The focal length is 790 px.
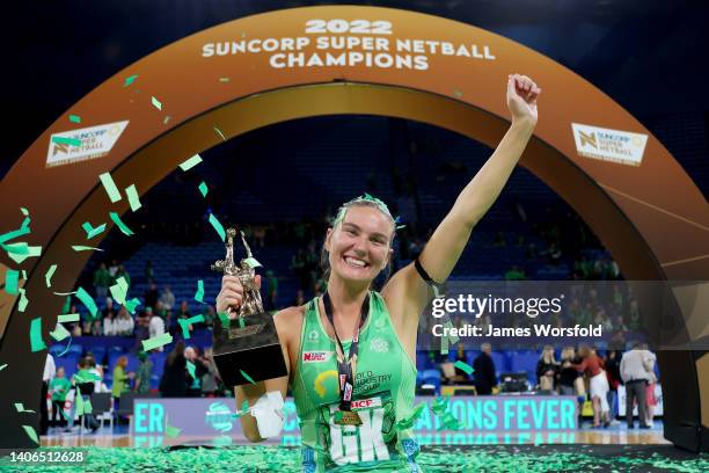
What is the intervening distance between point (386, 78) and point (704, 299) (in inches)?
154

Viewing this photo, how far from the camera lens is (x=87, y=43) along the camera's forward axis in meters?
27.7

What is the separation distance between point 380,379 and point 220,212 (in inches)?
945

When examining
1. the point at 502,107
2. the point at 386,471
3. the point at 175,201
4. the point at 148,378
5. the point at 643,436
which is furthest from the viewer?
the point at 175,201

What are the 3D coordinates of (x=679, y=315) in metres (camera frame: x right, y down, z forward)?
(3.26, 0.80, 7.98)

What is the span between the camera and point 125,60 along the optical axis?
27750 millimetres

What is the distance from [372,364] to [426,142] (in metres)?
27.9

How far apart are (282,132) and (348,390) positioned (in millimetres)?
28566

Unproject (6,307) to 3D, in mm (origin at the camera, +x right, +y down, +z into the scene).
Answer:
(-3336, 683, 7617)

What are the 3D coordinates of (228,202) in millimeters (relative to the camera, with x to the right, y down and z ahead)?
(-4282, -1164, 27078)

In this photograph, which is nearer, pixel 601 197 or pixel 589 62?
pixel 601 197

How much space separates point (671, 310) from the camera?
8039mm

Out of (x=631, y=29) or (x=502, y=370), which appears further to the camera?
(x=631, y=29)

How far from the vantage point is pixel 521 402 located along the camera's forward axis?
1162 cm

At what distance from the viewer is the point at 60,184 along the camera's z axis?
7855 millimetres

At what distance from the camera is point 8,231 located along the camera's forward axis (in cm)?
783

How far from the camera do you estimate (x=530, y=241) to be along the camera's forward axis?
80.4 ft

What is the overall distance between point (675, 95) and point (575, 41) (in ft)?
13.5

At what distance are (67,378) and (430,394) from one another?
694cm

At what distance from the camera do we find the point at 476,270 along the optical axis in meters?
23.2

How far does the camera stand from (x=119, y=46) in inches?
1087

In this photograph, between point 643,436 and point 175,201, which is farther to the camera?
point 175,201

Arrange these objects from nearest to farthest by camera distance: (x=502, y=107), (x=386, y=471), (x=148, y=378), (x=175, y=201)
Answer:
(x=386, y=471) → (x=502, y=107) → (x=148, y=378) → (x=175, y=201)
